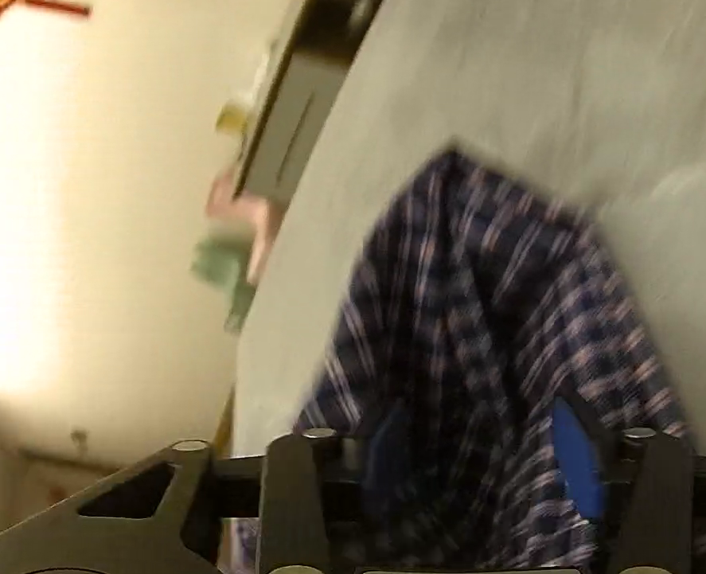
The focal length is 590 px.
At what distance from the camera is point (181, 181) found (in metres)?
2.385

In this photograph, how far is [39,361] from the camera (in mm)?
3664

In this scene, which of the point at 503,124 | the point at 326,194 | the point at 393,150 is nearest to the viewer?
the point at 503,124

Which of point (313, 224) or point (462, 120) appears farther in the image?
point (313, 224)

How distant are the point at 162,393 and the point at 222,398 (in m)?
0.439

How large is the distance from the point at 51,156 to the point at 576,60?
8.208 feet

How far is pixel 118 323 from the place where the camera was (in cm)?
325.2

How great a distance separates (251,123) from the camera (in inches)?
74.25

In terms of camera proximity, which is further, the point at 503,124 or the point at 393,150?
the point at 393,150

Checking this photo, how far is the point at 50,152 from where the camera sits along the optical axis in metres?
2.242

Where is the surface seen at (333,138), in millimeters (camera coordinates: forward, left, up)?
(627, 24, 158)

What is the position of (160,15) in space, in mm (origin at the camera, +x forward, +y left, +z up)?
(1778, 678, 881)

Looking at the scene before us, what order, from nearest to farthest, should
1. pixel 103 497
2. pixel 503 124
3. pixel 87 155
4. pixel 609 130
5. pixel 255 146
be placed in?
pixel 103 497, pixel 609 130, pixel 503 124, pixel 255 146, pixel 87 155

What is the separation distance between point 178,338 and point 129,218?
1.001 metres

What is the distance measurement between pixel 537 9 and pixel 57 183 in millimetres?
2560

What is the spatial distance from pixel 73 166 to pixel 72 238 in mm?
475

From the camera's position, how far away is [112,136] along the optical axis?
2.190 m

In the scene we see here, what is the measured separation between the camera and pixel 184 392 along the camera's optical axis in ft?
12.942

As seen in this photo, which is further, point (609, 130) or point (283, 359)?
point (283, 359)

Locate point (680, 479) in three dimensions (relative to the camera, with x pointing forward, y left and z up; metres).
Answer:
(0.074, -0.047, -0.029)

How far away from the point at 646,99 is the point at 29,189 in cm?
276.3

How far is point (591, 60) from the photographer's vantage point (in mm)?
212

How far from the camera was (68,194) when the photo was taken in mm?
2435
